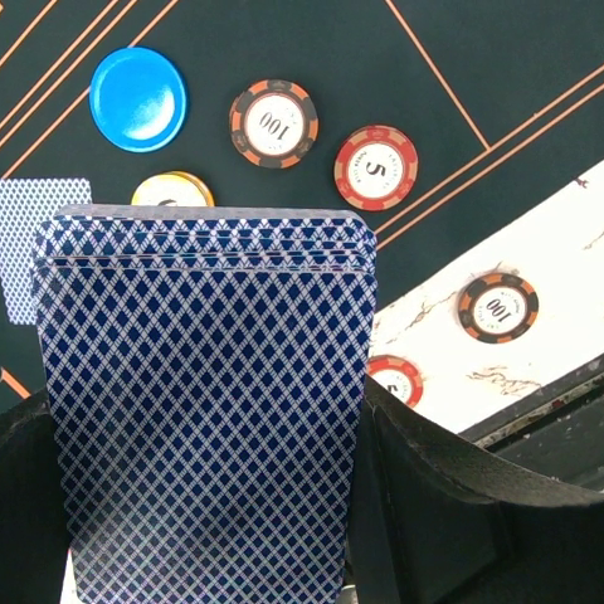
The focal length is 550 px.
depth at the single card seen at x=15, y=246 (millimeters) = 317
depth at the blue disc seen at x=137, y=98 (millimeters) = 273
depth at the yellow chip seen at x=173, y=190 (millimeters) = 279
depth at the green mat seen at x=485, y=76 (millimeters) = 255
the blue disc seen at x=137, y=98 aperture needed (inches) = 2
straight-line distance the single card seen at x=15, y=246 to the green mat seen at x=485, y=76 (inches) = 10
